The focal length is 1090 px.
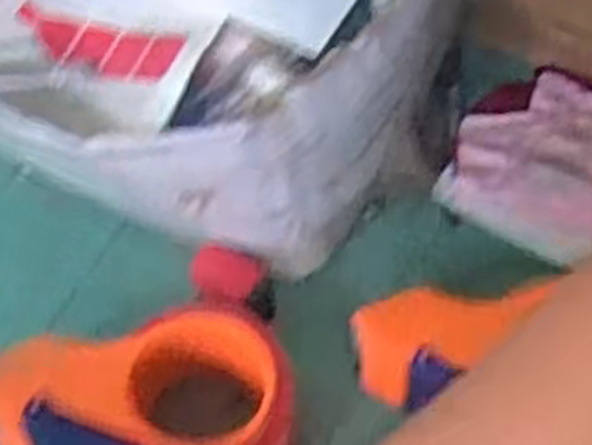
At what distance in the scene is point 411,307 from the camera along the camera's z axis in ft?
1.914

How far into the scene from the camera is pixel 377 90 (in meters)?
0.615

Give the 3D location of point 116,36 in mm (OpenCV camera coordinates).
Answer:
(-104, -108, 624)

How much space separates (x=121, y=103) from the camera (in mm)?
593

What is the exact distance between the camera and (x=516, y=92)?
2.426 ft

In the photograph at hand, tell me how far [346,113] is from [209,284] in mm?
127

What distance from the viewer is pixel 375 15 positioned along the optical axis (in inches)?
23.66

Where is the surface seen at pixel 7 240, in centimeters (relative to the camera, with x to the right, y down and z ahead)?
(-18.2, 1.1, 69.1)

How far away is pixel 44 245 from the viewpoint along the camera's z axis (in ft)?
2.250

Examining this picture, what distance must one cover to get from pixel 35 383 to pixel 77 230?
0.140 m

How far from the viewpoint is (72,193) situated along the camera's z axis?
0.695 meters

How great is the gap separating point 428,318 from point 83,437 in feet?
0.610

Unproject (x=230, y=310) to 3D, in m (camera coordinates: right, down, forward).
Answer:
(-0.036, 0.048, 0.603)

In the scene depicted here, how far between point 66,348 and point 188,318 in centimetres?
6.6

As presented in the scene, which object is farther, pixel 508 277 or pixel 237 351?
pixel 508 277

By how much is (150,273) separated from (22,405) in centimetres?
13.7

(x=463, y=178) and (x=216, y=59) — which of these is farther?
(x=463, y=178)

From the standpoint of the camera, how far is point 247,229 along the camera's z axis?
2.036ft

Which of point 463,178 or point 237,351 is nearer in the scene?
point 237,351

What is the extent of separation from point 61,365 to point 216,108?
157 mm

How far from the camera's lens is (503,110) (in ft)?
2.379
